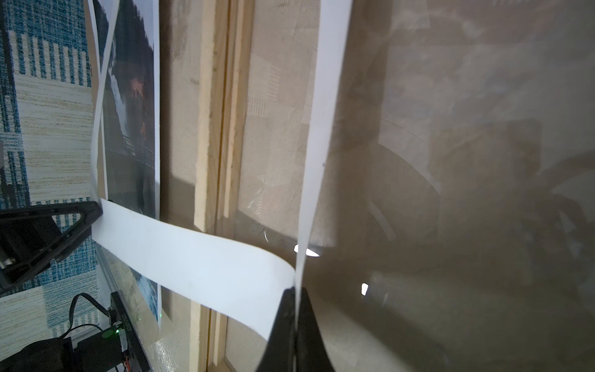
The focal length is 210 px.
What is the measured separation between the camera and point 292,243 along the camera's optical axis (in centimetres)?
11.6

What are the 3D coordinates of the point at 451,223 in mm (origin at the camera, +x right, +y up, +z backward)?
(53, -12, -70)

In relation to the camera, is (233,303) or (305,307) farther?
(233,303)

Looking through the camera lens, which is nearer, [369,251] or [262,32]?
[369,251]

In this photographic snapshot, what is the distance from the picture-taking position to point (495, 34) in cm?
5.9

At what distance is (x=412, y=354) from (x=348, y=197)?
2.43 inches

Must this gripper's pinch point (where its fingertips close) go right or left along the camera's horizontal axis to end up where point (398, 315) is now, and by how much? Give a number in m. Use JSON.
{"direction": "right", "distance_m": 0.043}

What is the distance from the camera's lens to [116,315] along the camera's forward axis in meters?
0.421

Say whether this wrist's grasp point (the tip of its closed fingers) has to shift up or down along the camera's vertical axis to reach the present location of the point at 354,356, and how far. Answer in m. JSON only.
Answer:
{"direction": "down", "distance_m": 0.025}

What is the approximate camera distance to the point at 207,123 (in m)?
0.124

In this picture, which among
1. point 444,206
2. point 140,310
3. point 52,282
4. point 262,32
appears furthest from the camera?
point 52,282

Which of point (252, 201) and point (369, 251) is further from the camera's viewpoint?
point (252, 201)

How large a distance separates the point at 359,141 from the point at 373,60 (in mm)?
29

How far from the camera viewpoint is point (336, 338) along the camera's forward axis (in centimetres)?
10.3

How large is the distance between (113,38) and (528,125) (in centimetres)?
41.1

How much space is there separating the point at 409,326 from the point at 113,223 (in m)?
0.288

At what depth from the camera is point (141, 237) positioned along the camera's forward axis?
0.206 m

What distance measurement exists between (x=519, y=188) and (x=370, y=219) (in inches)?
1.75

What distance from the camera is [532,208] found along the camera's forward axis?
0.058 meters

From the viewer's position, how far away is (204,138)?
0.127m

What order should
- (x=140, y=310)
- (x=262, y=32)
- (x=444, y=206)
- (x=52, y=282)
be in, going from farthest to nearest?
(x=52, y=282) → (x=140, y=310) → (x=262, y=32) → (x=444, y=206)

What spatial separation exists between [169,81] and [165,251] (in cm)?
14.3

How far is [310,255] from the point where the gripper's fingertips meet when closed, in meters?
0.023

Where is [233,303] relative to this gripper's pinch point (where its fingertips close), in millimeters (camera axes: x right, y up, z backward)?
(-39, -25, -46)

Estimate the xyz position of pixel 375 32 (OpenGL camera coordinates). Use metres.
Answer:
(0.031, 0.054, -0.079)

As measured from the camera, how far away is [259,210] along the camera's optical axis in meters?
0.130

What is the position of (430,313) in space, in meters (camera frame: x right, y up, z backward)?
(0.050, -0.044, -0.076)
